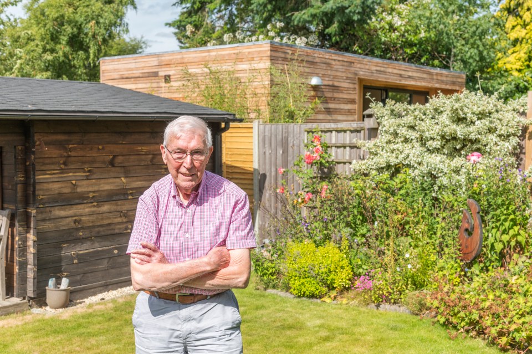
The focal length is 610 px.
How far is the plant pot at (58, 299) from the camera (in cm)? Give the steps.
Opposite edges: (46, 298), (69, 298)
True size ≈ 28.4 cm
Size in the image = 69 - 46 = 23 px
Distance from the camera = focal length · true size / size in the image = 610 · 28.4 / 23 = 753.2 cm
